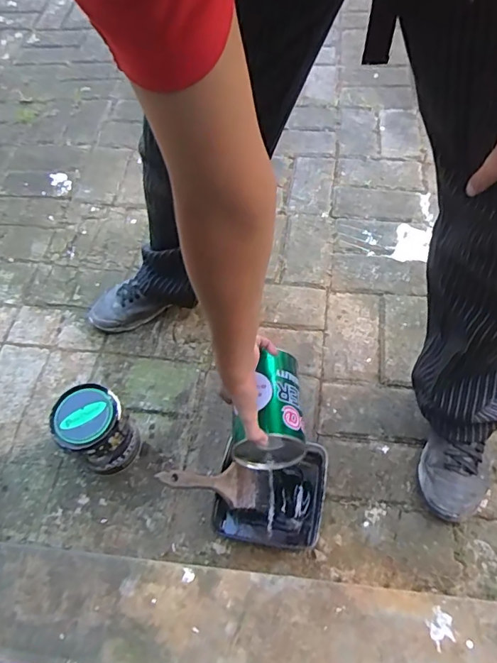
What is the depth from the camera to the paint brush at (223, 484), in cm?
73.3
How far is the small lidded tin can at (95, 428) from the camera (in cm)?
79.1
